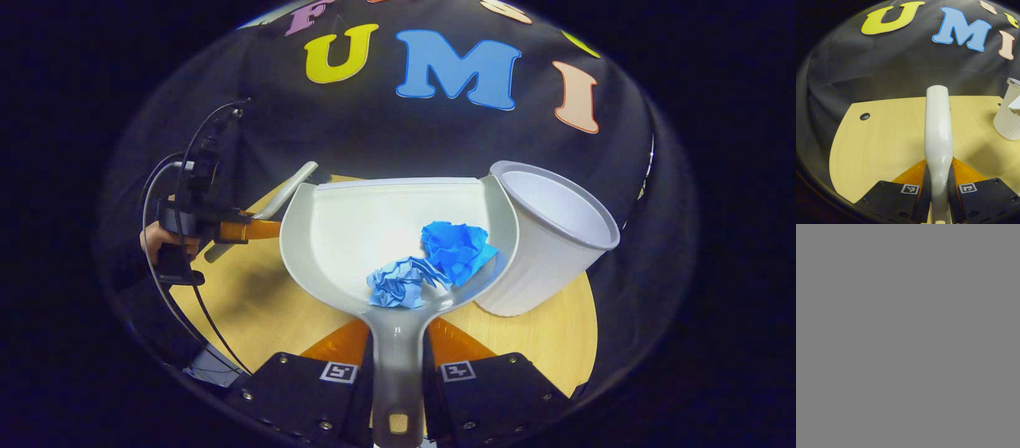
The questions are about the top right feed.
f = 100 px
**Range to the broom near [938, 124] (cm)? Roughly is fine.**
12

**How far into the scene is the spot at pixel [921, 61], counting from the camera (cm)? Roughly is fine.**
46

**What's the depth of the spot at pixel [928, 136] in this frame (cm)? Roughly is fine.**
12

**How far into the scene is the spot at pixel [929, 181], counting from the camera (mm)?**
77

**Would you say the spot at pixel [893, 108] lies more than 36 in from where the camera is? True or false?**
false

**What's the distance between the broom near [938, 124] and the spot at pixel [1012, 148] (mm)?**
375

